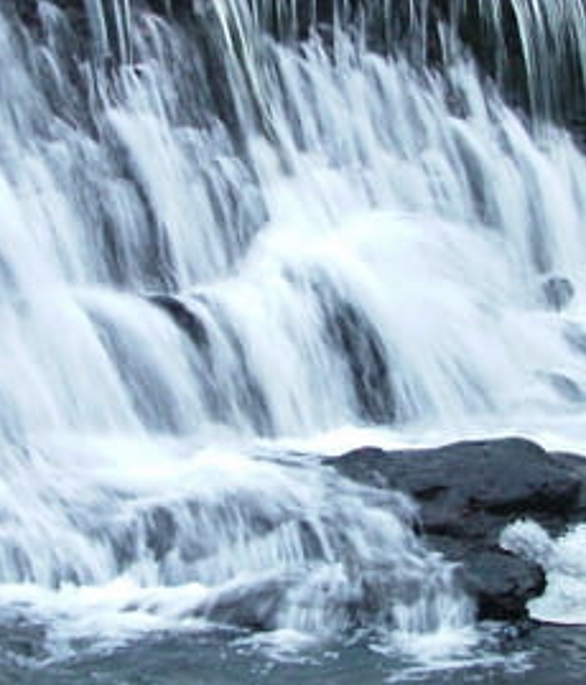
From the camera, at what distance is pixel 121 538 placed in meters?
8.17

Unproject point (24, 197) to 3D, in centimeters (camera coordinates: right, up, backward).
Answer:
(-134, 73, -1022)

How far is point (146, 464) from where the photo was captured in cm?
918

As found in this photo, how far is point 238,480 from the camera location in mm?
8872

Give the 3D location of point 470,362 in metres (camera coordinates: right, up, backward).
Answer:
(0.96, -0.11, -11.01)

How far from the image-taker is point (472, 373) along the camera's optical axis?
10958mm

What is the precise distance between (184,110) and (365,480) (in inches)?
129

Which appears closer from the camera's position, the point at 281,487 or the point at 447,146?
the point at 281,487

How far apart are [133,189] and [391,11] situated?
2789 millimetres

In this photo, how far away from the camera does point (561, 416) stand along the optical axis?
1065cm

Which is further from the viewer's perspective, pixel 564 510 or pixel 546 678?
pixel 564 510

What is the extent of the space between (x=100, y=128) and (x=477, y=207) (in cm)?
281

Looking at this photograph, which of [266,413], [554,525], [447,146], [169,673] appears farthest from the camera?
[447,146]

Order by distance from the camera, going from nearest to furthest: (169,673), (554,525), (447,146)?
(169,673)
(554,525)
(447,146)

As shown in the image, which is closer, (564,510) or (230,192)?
(564,510)

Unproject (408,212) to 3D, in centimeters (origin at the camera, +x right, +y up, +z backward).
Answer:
(69, 78, -1211)

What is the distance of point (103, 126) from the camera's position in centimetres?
1082

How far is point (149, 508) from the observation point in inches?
332

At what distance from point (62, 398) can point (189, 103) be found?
2550mm

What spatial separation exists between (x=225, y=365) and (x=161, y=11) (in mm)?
2405

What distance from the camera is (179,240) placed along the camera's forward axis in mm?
10769

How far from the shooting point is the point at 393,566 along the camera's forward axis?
785cm

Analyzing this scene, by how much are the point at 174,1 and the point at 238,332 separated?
225cm
